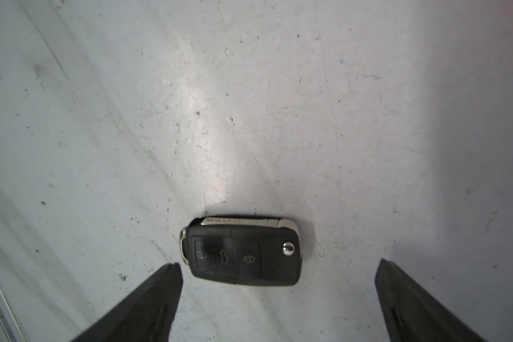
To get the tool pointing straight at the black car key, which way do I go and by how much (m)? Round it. left by 0.02m, then up by 0.00m
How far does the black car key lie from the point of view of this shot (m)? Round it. ~0.11m
